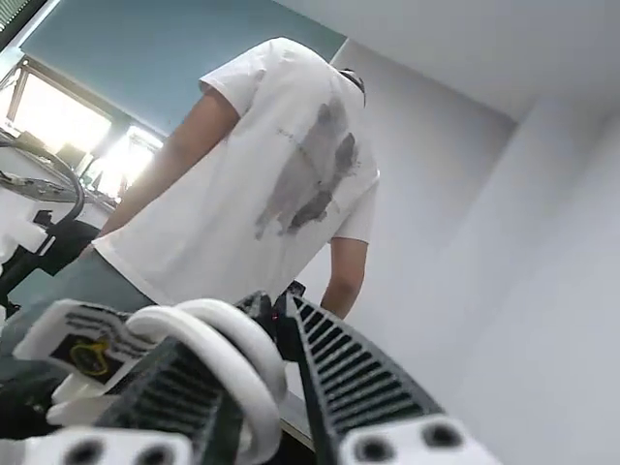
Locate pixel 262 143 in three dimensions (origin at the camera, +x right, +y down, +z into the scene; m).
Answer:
(-0.075, -0.151, 0.796)

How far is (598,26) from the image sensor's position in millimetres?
1637

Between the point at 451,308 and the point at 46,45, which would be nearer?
the point at 451,308

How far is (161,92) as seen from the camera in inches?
84.21

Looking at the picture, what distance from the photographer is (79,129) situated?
6.946 ft

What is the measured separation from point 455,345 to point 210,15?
195.9 cm

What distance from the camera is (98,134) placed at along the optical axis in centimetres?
211.0

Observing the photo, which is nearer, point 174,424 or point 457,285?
point 174,424

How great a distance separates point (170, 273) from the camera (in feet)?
2.419

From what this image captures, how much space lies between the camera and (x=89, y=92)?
2.130 meters

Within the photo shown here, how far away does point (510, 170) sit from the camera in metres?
1.895

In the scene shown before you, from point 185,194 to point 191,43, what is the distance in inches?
68.14

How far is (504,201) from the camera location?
1.832 meters

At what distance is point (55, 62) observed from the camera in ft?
7.086

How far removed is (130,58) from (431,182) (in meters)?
1.583

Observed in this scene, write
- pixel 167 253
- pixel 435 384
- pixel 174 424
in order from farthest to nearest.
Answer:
pixel 435 384 > pixel 167 253 > pixel 174 424

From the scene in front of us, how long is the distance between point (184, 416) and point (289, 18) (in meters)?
2.507

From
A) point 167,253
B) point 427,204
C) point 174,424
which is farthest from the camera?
point 427,204

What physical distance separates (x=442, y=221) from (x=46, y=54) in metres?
2.056

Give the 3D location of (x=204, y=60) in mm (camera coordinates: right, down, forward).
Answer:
(-492, -832, 2197)

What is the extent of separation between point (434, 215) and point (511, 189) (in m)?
0.324

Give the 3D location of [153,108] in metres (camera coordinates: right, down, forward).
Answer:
(-0.721, -0.573, 2.117)

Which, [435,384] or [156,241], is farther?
[435,384]
